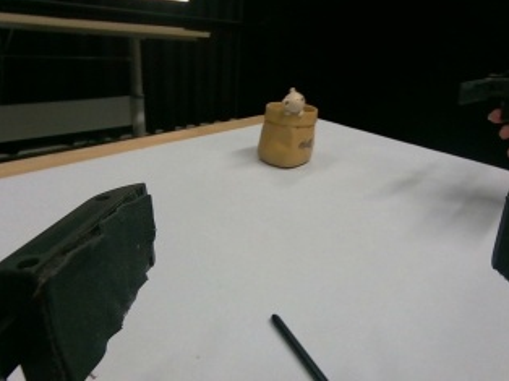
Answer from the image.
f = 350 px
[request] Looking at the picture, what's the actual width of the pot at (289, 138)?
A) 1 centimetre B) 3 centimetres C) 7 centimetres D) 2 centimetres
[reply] C
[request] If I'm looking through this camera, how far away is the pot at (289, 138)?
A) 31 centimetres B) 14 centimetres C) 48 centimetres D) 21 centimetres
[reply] C
